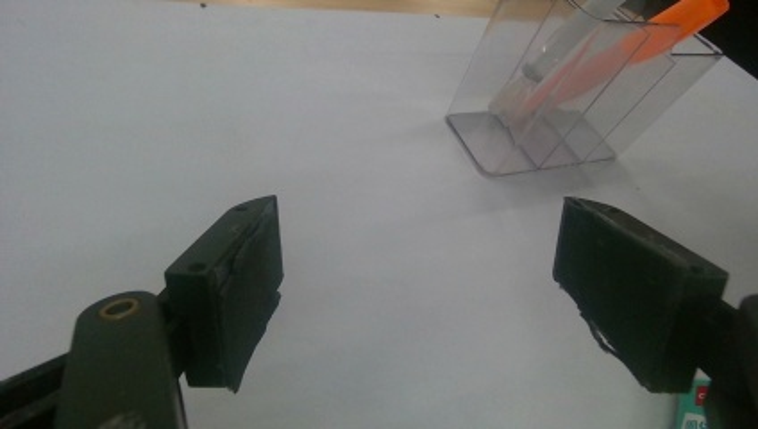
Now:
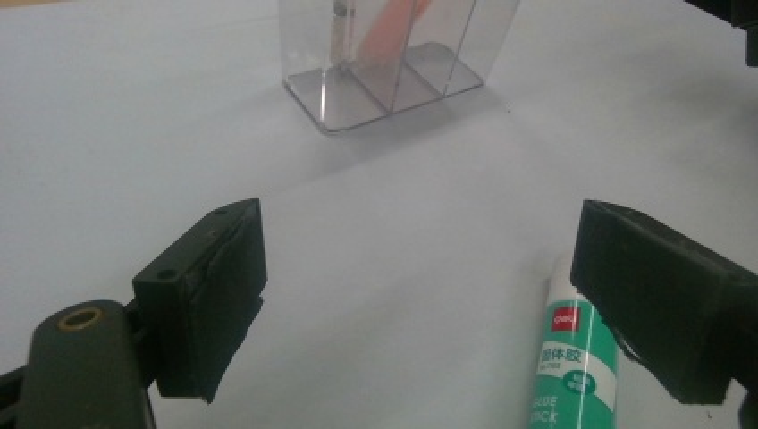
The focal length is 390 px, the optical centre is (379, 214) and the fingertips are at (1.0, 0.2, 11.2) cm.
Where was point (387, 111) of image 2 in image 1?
[535, 166]
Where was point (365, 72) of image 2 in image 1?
[516, 125]
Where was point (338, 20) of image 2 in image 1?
[522, 79]
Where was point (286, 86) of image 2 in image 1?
[449, 123]
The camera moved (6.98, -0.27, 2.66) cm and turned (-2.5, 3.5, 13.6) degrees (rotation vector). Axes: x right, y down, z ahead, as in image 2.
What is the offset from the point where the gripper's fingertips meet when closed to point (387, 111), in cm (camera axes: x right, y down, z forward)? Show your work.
Match in image 1: (535, 166)
Lens distortion: small
Corrected for the turn = (535, 166) rotated by (2.5, -3.5, -13.6) degrees = (492, 118)
Disparity in x = 492 - 387 = 105 px
Pixels from centre = 492 - 379 = 113 px
Depth = (focal length * move right - pixels from centre * move ahead) / disparity = (390 * 6.98 - 113 * 2.66) / 105 = (2722.2 - 300.58) / 105 = 2421.62 / 105 = 23.1 cm
Right of the camera = (x - centre x) * depth / focal length = (387 - 379) * 23.1 / 390 = 0.5 cm
Down from the camera = (y - centre y) * depth / focal length = (111 - 214) * 23.1 / 390 = -6.1 cm
From the fingertips = (right, down, depth) - fingertips = (0.5, -6.1, 23.1) - (1.0, 0.2, 11.2) = (-0.5, -6.3, 11.9) cm
Would closing now pinch that exact spot? no
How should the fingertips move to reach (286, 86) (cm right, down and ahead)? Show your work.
Match in image 1: (449, 123)
Lens distortion: small
Corrected for the turn = (449, 123) rotated by (2.5, -3.5, -13.6) degrees = (400, 95)
Disparity in x = 400 - 286 = 114 px
Pixels from centre = 400 - 379 = 21 px
Depth = (focal length * move right - pixels from centre * move ahead) / disparity = (390 * 6.98 - 21 * 2.66) / 114 = (2722.2 - 55.86) / 114 = 2666.34 / 114 = 23.4 cm
Right of the camera = (x - centre x) * depth / focal length = (286 - 379) * 23.4 / 390 = -5.6 cm
Down from the camera = (y - centre y) * depth / focal length = (86 - 214) * 23.4 / 390 = -7.7 cm
From the fingertips = (right, down, depth) - fingertips = (-5.6, -7.7, 23.4) - (1.0, 0.2, 11.2) = (-6.6, -7.9, 12.2) cm
Would closing now pinch that exact spot? no
